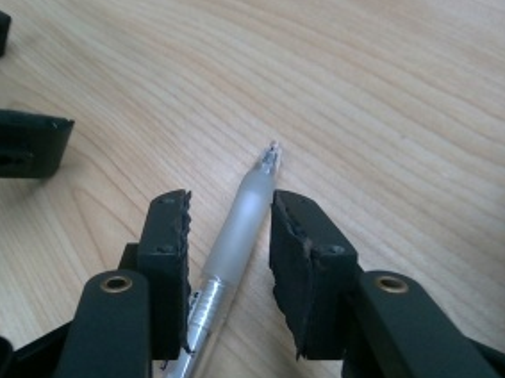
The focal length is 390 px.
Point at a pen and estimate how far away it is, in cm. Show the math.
Position in the image: (223, 264)
Edge pixels: (202, 274), (235, 287)
Size in pixels = sqrt((235 - 202)**2 + (287 - 274)**2) = 35 px
Physical size ~ 1.1 cm
Depth = focal length * physical size / size in pixels = 390 * 1.1 / 35 = 12.3 cm
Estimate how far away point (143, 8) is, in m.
0.206
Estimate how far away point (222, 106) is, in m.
0.159
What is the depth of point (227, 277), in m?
0.114
